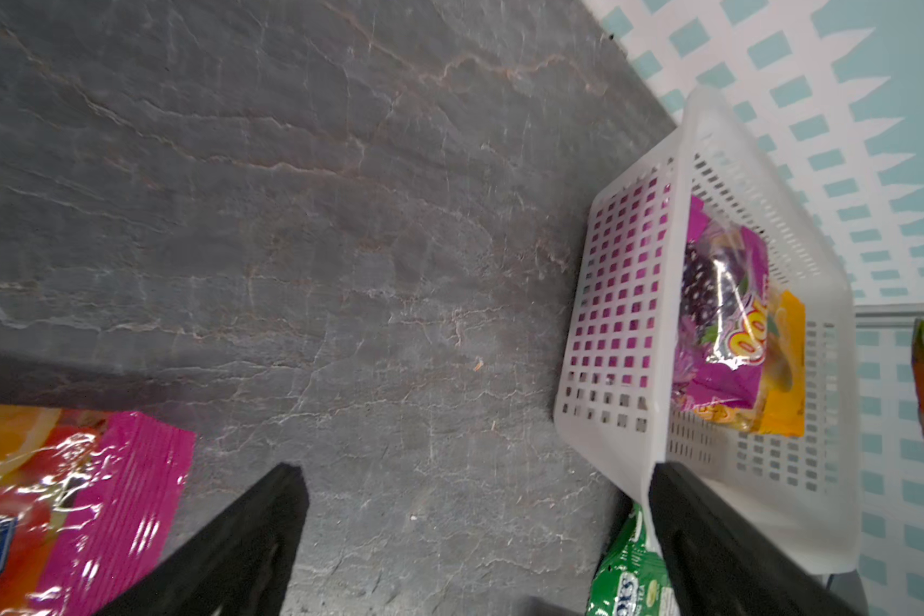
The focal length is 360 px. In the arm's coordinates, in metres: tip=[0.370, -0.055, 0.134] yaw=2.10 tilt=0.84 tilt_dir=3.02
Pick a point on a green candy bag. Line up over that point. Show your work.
Green candy bag: pixel (631, 590)
Where the gripper would land: (345, 415)
Error right in the image ≈ 0.225 m
Error up in the image ≈ -0.143 m
Image right, in the arm's axes = (cos(yaw), sin(yaw)) = (cos(2.10), sin(2.10)) = (-0.505, 0.863)
Image up, in the arm's axes = (-sin(yaw), cos(yaw)) = (-0.863, -0.505)
Move = error right * image right + error up * image up = 0.225 * (-0.505, 0.863) + (-0.143) * (-0.863, -0.505) = (0.010, 0.266) m
New position = tip + move = (0.370, -0.055) + (0.010, 0.266) = (0.380, 0.211) m
Length of the move = sqrt(0.010^2 + 0.266^2) = 0.266 m
Lined up to begin with (within 0.02 m)? 0.266 >= 0.02, so no
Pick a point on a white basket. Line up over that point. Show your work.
White basket: pixel (786, 482)
Where the gripper would land: (345, 415)
Error right in the image ≈ 0.423 m
Error up in the image ≈ -0.092 m
Image right, in the arm's axes = (cos(yaw), sin(yaw)) = (cos(2.10), sin(2.10)) = (-0.505, 0.863)
Image up, in the arm's axes = (-sin(yaw), cos(yaw)) = (-0.863, -0.505)
Move = error right * image right + error up * image up = 0.423 * (-0.505, 0.863) + (-0.092) * (-0.863, -0.505) = (-0.134, 0.412) m
New position = tip + move = (0.370, -0.055) + (-0.134, 0.412) = (0.236, 0.357) m
Length of the move = sqrt((-0.134)^2 + 0.412^2) = 0.433 m
Lined up to begin with (within 0.02 m)? 0.433 >= 0.02, so no
